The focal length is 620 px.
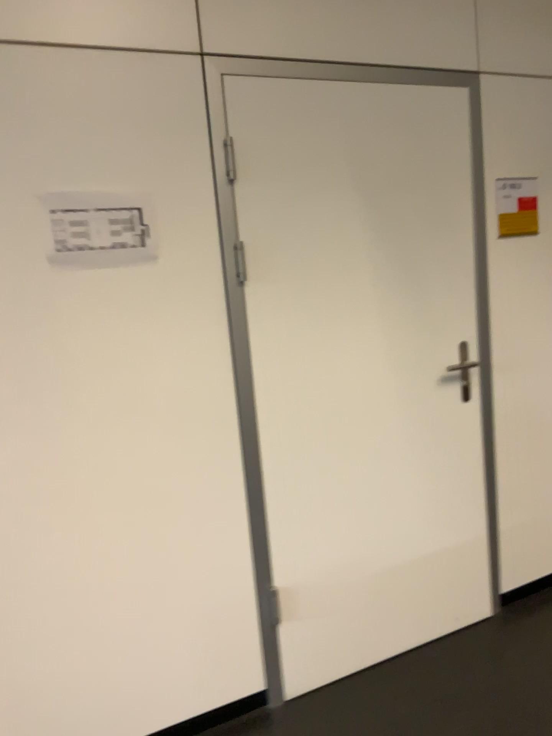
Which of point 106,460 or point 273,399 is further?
point 273,399

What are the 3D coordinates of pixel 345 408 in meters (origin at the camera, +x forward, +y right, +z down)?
(2.13, 0.23, 0.15)

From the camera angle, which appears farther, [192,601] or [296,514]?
[296,514]

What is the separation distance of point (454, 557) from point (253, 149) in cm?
170

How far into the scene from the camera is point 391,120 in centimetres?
210

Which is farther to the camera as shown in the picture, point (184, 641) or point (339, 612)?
point (339, 612)

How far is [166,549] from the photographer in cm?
190

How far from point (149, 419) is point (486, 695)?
144 centimetres

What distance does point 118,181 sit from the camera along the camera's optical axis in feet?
5.66

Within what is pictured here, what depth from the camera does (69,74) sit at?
164 cm

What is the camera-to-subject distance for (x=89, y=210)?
170cm

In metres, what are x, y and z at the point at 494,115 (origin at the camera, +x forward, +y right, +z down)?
(2.30, 0.81, -0.93)

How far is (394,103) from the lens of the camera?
6.88 feet

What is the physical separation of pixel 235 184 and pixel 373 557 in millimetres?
1386

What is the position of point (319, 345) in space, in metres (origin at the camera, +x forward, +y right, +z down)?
(2.07, 0.14, -0.07)

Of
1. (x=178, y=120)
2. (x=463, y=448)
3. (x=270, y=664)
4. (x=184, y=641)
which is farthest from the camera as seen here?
(x=463, y=448)

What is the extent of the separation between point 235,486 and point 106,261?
0.80 meters

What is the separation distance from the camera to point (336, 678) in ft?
7.26

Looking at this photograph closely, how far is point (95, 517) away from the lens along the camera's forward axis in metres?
1.79

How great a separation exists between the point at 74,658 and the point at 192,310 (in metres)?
1.07

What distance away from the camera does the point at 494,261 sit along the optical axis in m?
2.36

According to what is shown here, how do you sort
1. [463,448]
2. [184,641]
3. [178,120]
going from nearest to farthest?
[178,120] → [184,641] → [463,448]

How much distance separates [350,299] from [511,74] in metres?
1.09
